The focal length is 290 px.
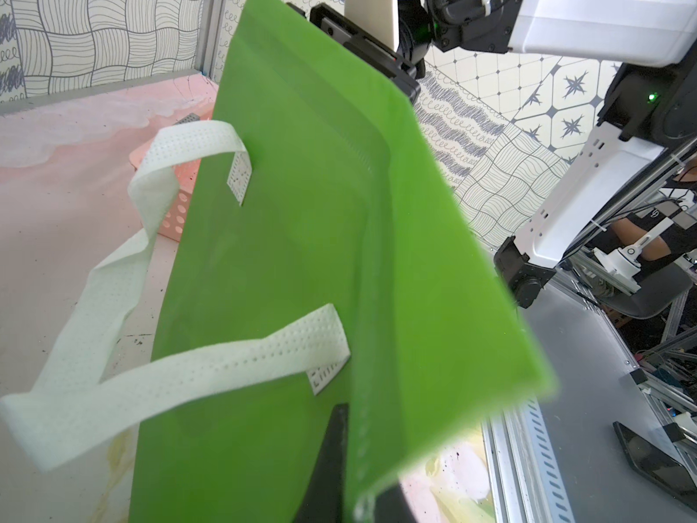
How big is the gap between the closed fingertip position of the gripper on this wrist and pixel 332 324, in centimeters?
2.9

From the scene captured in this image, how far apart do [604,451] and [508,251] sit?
34.7cm

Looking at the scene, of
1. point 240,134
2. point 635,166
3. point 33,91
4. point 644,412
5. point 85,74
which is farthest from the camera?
point 644,412

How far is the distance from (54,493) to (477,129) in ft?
2.669

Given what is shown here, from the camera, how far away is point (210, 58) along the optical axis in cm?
69.2

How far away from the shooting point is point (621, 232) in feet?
4.189

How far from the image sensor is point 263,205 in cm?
14.1

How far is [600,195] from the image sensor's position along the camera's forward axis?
0.379 meters

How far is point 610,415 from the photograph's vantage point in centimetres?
56.3

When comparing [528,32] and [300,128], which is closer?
[300,128]

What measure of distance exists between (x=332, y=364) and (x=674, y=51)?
0.429m

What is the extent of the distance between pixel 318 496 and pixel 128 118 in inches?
22.59

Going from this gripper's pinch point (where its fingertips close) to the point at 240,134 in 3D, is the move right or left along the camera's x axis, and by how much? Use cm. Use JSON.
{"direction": "left", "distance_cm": 6.0}

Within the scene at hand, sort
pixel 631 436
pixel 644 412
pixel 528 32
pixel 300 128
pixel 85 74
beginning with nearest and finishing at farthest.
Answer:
1. pixel 300 128
2. pixel 528 32
3. pixel 85 74
4. pixel 631 436
5. pixel 644 412

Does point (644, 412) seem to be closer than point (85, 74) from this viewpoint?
No

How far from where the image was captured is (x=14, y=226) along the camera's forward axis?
283mm

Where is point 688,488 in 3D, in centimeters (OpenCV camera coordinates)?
(59.9, 37.3, 51.7)

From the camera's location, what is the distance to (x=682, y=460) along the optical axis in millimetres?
582

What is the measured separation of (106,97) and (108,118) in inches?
2.16

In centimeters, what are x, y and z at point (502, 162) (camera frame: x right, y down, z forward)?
(37.9, -22.9, 71.1)

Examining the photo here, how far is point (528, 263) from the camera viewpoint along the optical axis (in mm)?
449

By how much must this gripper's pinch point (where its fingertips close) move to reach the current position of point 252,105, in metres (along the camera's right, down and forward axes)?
(-0.052, -0.125, 0.057)

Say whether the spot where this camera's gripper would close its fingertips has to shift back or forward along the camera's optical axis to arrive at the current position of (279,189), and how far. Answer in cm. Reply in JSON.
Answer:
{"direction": "forward", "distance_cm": 3.7}

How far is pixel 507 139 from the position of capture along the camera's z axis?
26.70 inches

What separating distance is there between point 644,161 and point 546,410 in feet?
1.210

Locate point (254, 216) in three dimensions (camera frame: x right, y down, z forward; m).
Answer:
(-0.046, -0.021, 0.146)
